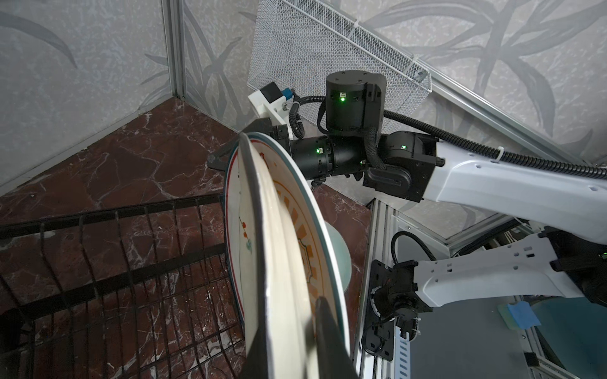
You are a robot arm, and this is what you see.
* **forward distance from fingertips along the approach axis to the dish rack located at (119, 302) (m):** 0.172
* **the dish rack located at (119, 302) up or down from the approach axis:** down
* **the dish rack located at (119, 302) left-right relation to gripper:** left
